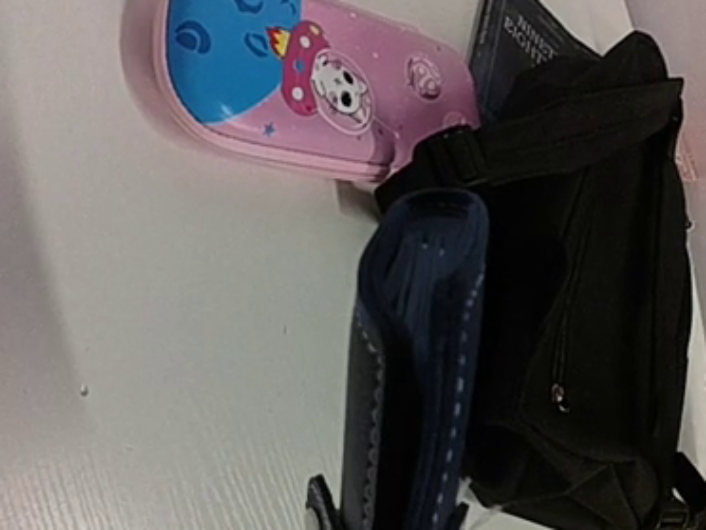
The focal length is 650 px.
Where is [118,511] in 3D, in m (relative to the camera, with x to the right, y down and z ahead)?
(-0.100, 0.102, 0.246)

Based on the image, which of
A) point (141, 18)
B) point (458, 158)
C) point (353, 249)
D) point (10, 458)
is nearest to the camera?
point (10, 458)

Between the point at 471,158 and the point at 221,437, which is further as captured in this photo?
the point at 471,158

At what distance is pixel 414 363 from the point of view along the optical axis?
0.082m

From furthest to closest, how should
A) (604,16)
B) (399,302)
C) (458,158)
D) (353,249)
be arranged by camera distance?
(604,16) → (353,249) → (458,158) → (399,302)

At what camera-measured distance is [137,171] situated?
282 millimetres

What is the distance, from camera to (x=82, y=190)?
10.30 inches

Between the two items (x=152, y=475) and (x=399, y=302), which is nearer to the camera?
(x=399, y=302)

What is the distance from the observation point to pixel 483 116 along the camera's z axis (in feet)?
1.473

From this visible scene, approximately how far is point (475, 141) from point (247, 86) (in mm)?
123

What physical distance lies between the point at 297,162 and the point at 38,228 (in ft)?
0.404

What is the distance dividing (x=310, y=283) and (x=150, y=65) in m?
0.138

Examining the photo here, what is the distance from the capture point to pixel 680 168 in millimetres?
786

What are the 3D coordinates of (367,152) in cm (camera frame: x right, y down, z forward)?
(0.7, -5.7, 32.8)

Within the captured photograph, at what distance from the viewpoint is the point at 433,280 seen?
3.28 inches

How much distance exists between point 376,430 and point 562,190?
1.016 ft

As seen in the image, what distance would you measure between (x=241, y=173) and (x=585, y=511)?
323 mm

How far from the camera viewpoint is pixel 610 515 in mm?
428

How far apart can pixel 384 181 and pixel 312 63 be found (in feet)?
0.248

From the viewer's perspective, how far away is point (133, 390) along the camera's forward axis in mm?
262

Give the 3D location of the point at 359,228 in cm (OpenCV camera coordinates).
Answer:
(0.4, -2.1, 36.8)

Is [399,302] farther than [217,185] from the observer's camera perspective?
No

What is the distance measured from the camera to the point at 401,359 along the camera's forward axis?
83 millimetres
